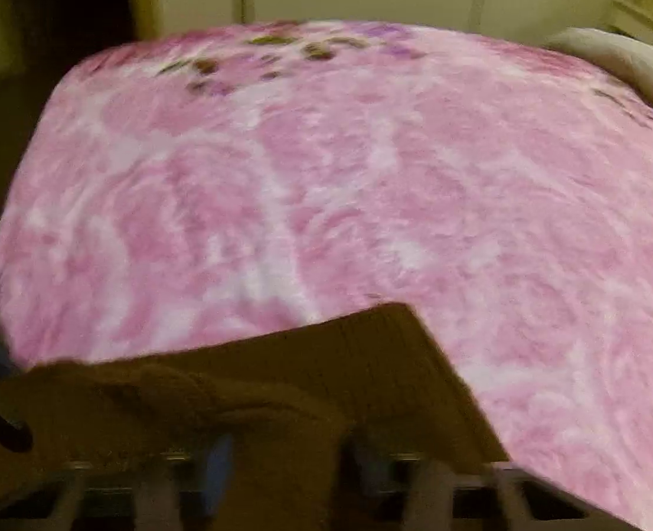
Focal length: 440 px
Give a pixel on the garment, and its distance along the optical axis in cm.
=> (381, 360), 18 cm
